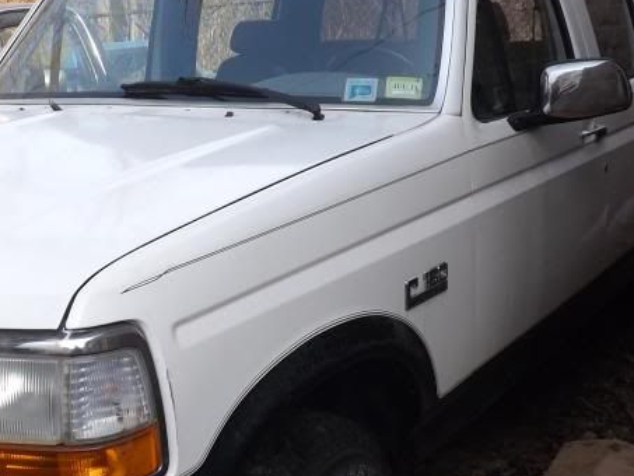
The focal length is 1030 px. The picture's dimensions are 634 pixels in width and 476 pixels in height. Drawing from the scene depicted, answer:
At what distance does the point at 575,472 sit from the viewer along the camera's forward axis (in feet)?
12.3

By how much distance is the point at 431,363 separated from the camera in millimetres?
2917

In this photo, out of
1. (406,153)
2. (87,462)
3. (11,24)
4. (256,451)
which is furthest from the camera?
(11,24)

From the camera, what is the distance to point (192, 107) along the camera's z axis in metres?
3.27

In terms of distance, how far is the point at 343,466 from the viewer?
2498 mm

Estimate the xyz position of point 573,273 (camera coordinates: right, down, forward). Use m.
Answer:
(0.94, 0.13, 3.93)

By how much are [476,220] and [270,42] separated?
89 cm

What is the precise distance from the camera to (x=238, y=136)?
286 centimetres

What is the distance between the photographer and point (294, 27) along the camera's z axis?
3.37 m

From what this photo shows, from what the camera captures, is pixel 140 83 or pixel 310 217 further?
pixel 140 83

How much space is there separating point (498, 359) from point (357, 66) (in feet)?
3.44

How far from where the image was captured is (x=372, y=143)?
9.10ft

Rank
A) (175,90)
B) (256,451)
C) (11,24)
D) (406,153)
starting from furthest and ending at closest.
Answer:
(11,24), (175,90), (406,153), (256,451)

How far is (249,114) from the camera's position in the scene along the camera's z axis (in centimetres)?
314

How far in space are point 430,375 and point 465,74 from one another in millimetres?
911

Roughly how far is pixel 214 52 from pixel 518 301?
131cm

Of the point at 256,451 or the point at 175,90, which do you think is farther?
the point at 175,90

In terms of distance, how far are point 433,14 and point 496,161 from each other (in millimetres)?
493

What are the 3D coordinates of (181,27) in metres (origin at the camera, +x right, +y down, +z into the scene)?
(-0.48, -0.74, 3.63)

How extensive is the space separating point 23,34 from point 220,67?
1.02m

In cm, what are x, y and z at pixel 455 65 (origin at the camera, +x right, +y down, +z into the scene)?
(41, -51, 313)

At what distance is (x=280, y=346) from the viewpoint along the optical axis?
2277mm

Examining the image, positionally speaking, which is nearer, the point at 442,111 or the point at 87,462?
the point at 87,462
